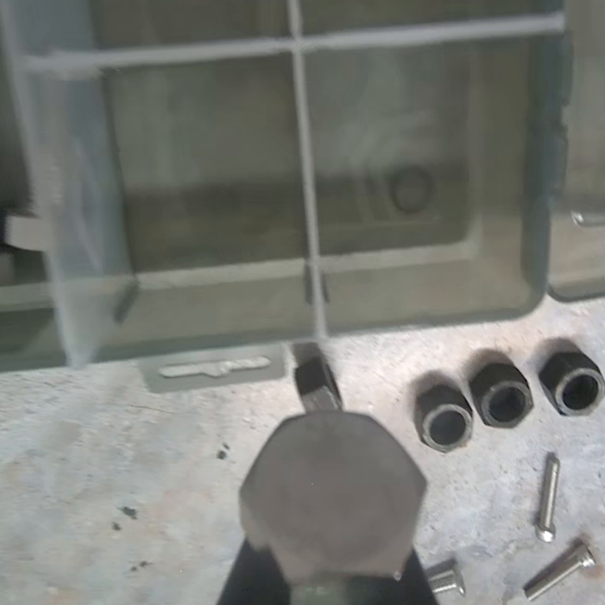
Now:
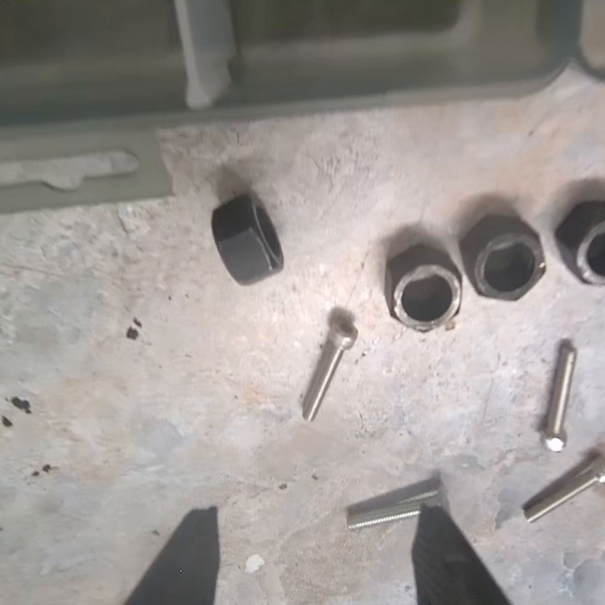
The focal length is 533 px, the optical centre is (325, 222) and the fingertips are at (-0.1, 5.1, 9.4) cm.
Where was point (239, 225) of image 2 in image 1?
[316, 383]
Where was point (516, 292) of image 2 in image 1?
[512, 422]
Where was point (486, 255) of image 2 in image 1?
[490, 396]
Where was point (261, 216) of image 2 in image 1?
[328, 373]
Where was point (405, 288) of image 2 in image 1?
[431, 421]
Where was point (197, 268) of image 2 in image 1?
[274, 405]
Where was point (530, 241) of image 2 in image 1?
[520, 385]
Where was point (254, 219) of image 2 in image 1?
[326, 378]
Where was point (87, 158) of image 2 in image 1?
[239, 360]
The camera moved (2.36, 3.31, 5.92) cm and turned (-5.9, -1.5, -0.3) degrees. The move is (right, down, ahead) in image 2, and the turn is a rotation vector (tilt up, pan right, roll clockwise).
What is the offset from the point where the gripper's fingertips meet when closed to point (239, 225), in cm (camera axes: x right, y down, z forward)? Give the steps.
In image 1: (316, 383)
Lens distortion: small, but non-square pixels can throw off triangulation
Depth by eye ≈ 13.6 cm
Right of the camera = (x - centre x) * depth / focal length = (239 - 325) * 13.6 / 533 = -2.2 cm
Down from the camera = (y - centre y) * depth / focal length = (225 - 222) * 13.6 / 533 = 0.1 cm
Offset = (right, down, depth) - fingertips = (-2.2, 0.1, 13.6) - (-0.1, 5.1, 9.4) = (-2.1, -5.0, 4.2) cm
Between the fingers? no
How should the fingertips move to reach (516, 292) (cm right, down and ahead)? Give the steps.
In image 1: (512, 422)
Lens distortion: small, but non-square pixels can throw off triangulation
Depth by eye ≈ 15.4 cm
Right of the camera = (x - centre x) * depth / focal length = (516 - 325) * 15.4 / 533 = 5.5 cm
Down from the camera = (y - centre y) * depth / focal length = (292 - 222) * 15.4 / 533 = 2.0 cm
Offset = (right, down, depth) - fingertips = (5.5, 2.0, 15.4) - (-0.1, 5.1, 9.4) = (5.6, -3.1, 6.0) cm
Between the fingers? no
